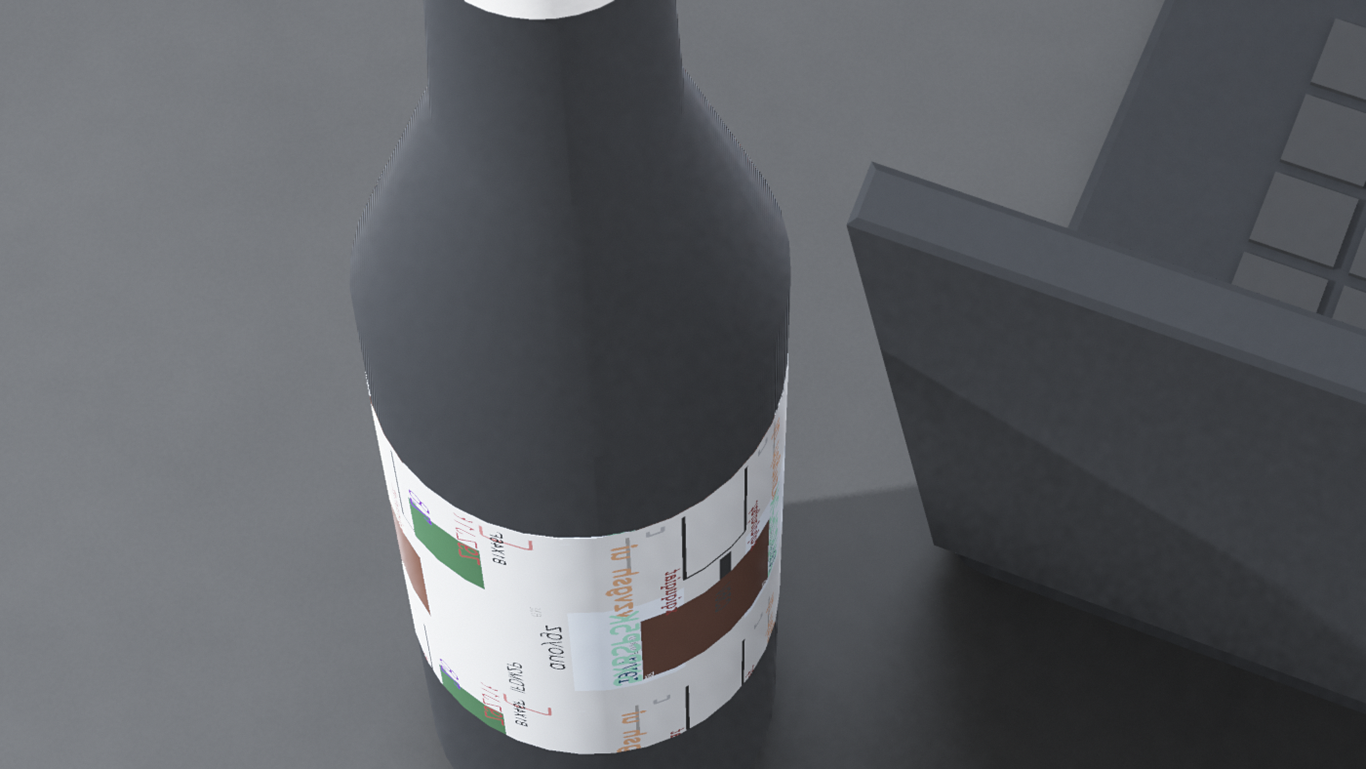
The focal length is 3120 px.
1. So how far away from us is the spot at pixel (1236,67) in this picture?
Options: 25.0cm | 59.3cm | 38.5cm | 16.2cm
59.3cm
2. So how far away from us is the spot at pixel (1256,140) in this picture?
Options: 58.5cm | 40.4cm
58.5cm
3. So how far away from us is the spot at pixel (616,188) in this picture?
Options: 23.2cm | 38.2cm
38.2cm
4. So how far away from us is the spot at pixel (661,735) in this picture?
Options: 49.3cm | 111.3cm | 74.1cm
49.3cm
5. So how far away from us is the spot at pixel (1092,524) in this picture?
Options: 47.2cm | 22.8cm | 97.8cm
47.2cm
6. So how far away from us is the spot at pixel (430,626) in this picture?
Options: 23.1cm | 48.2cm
48.2cm
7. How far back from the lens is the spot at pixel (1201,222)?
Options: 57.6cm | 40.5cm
57.6cm
